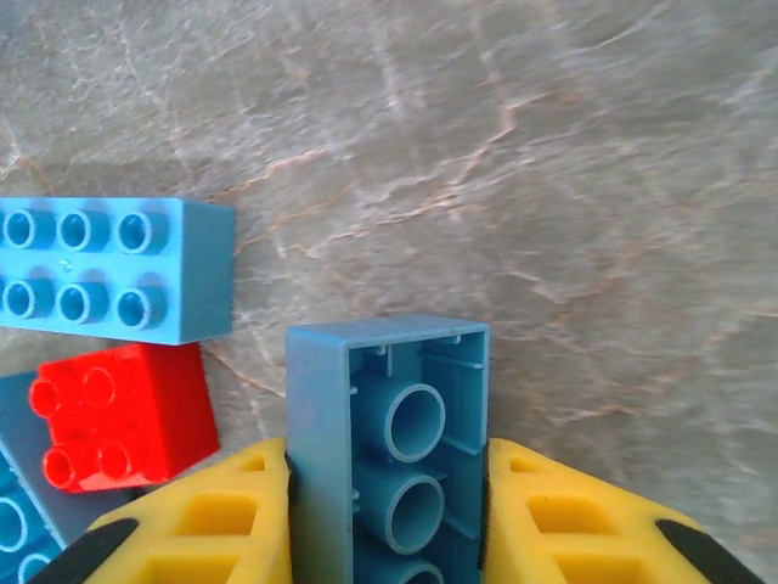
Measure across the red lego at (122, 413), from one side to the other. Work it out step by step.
Physical span ≈ 3.1 cm
Edges: (109, 349), (137, 486)
Apparent span = √((137 - 109)² + (486 - 349)²) = 140 px
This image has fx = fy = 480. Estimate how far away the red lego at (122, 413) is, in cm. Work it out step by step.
Depth = focal length × physical span / apparent span = 480 × 3.1 / 140 = 10.6 cm
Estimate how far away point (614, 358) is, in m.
0.095
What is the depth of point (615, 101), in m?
0.093
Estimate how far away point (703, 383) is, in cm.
9.0
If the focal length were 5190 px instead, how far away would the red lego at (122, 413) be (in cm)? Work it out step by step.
Depth = focal length × physical span / apparent span = 5190 × 3.1 / 140 = 114.9 cm
